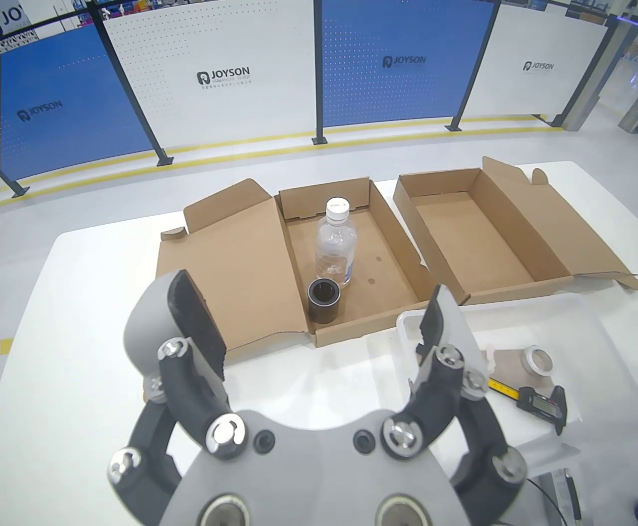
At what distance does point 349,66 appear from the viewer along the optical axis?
1.911 meters

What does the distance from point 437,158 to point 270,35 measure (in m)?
1.694

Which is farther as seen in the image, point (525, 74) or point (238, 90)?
point (525, 74)

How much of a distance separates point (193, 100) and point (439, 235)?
232.2 centimetres

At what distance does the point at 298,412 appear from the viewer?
34.0 cm

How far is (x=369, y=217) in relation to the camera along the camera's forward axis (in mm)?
550

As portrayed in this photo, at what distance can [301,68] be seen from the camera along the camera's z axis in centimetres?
186.8

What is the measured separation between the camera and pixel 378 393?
353 millimetres

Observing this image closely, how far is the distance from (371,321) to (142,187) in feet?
8.032

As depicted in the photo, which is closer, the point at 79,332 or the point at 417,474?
the point at 417,474

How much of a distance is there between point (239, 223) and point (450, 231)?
1.505 ft

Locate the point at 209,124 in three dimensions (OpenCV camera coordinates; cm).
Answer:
(-94.1, -133.6, 207.6)

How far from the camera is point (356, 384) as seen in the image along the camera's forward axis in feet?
1.179

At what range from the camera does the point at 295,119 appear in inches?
86.16

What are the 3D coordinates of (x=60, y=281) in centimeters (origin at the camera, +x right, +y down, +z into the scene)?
(-53.6, 1.6, 46.9)

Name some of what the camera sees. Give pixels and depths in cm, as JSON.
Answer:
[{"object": "upright bottle", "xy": [336, 245], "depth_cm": 34.2}, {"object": "black cylinder", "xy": [322, 301], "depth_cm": 39.3}, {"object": "desk", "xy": [75, 325], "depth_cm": 41.6}]

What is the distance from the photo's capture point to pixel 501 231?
516 mm

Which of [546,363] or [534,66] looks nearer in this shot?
[546,363]
